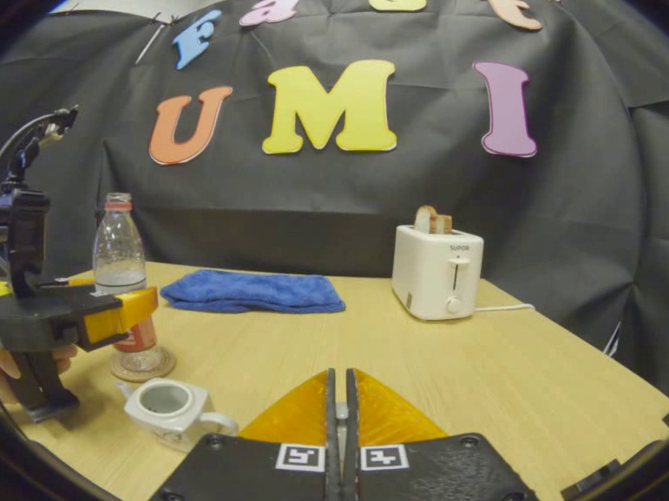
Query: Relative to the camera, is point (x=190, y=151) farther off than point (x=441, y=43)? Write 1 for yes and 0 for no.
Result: 1
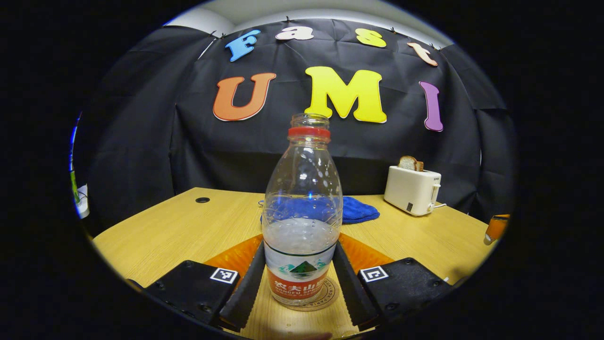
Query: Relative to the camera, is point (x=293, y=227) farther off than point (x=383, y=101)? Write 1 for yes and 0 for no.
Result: 0
